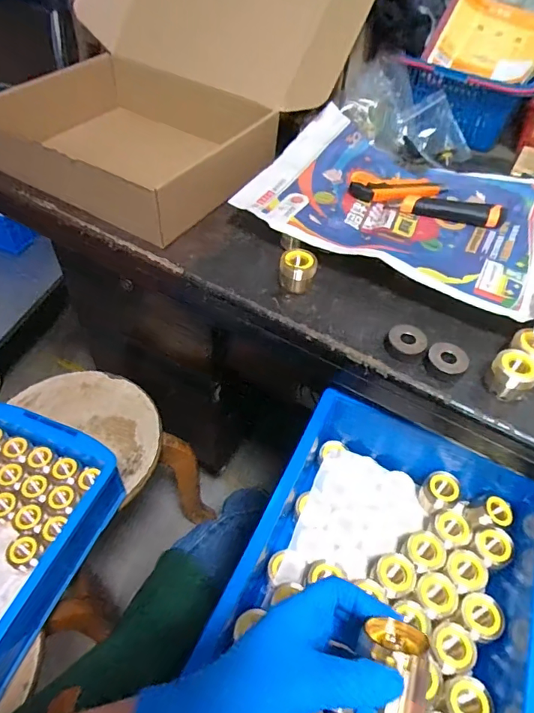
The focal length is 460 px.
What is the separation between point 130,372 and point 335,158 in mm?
603

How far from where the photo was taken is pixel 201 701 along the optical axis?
0.874ft

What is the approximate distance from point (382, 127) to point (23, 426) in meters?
0.723

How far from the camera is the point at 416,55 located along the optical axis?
72.2 centimetres

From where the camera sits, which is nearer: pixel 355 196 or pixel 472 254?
pixel 472 254

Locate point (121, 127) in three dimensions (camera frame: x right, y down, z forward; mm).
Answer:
(-252, -396, 802)

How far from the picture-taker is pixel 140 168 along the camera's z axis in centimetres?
87.0

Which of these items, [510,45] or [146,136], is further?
[146,136]

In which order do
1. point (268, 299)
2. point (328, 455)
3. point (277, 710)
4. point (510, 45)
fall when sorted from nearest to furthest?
point (277, 710), point (268, 299), point (328, 455), point (510, 45)

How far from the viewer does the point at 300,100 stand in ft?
2.117

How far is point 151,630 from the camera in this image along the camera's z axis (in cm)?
54.1

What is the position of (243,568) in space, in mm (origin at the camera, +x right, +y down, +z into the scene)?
(-21, 185, 407)

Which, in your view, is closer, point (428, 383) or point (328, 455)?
point (428, 383)

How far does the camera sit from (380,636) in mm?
280

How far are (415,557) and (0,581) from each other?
50.4 centimetres

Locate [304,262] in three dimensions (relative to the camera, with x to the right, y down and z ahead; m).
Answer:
(0.042, -0.106, 0.522)

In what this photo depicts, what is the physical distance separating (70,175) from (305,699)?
57.3 centimetres

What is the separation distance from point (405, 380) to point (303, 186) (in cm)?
30.7

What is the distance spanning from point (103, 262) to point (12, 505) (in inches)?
18.76

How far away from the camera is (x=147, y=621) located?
0.542 meters

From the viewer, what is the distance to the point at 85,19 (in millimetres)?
692

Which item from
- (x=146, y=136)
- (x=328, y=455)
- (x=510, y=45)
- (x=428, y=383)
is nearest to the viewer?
(x=428, y=383)

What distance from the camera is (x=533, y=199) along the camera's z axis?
1.969ft
